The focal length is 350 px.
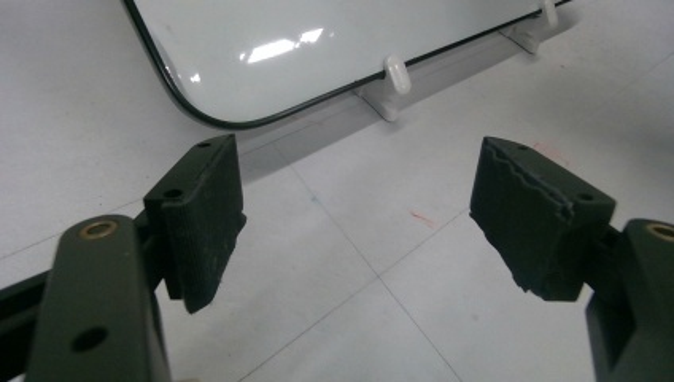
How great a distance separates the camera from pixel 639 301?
0.189ft

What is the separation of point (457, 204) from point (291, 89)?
0.353ft

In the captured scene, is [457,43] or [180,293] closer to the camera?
[180,293]

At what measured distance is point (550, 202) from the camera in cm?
7.6

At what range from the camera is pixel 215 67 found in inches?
5.76

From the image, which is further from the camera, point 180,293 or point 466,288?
point 466,288

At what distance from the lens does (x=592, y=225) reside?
7.3cm

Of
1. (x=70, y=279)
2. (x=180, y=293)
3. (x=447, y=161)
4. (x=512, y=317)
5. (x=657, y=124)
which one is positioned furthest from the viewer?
(x=657, y=124)

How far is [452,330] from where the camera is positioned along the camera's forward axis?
152 millimetres

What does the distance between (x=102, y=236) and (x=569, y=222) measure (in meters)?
0.098

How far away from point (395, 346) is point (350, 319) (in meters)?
0.021

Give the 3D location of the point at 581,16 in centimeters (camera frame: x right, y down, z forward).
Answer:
(24.8, -17.8, 34.9)

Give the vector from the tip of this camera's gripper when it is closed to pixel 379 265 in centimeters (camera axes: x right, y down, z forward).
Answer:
(1.5, 3.9, 5.6)

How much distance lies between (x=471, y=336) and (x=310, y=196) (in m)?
0.099

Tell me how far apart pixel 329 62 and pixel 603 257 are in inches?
5.58

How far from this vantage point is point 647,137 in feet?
0.845

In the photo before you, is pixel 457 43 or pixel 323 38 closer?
pixel 323 38

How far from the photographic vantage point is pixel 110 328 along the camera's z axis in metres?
0.052

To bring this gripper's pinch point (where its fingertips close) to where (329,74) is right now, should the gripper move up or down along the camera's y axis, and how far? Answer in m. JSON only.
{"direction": "up", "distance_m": 0.055}

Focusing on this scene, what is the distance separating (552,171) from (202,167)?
86 mm

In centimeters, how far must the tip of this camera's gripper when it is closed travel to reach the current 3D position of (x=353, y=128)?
10.7

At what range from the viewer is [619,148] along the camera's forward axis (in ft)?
0.802

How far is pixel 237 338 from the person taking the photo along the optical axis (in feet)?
0.444

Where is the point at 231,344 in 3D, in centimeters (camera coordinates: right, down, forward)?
(-4.1, 6.0, 13.4)

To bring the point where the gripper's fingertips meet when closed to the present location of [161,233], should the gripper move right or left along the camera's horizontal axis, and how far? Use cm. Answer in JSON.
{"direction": "left", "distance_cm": 4.4}

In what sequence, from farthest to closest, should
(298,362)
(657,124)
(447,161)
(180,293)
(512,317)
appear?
(657,124)
(447,161)
(512,317)
(298,362)
(180,293)

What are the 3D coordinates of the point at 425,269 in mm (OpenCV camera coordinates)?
(42, 38, 166)
